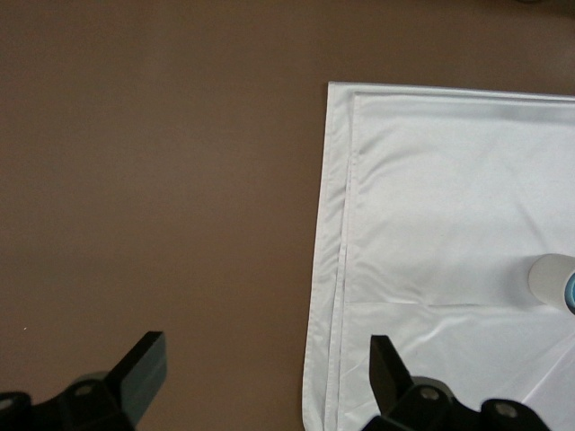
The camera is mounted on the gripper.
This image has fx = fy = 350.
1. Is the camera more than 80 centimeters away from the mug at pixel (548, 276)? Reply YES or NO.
NO.
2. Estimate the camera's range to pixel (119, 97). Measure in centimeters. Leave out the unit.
59.2
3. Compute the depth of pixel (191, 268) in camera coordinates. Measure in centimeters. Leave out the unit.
61.2
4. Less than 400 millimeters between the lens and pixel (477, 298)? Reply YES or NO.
NO.
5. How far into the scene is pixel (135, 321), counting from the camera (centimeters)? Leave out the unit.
62.2
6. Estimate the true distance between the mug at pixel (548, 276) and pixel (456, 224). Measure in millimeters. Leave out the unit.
158
